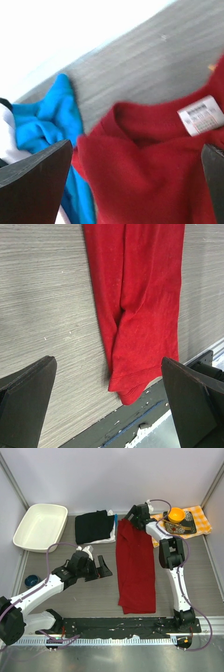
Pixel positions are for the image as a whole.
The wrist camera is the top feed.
Q: Depth to the blue cloth at (63, 115), please. In inches, please. Roughly is fine.
A: 9 inches.
Q: Depth to the collar label at (203, 115), please. In inches, please. Roughly is fine.
A: 5 inches.
Q: Depth to pixel (210, 217), please. In inches, please. Roughly is fine.
A: 5 inches.
